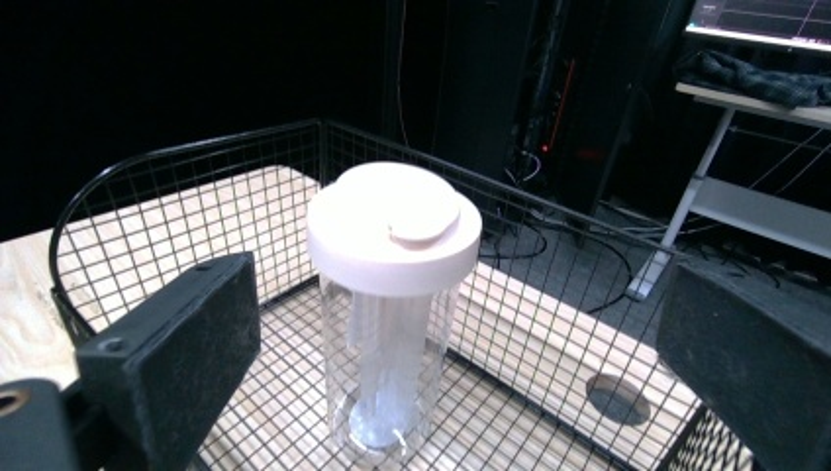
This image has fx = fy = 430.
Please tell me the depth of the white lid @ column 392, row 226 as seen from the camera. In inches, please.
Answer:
7.0
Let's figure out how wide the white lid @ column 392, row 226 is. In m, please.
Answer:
0.079
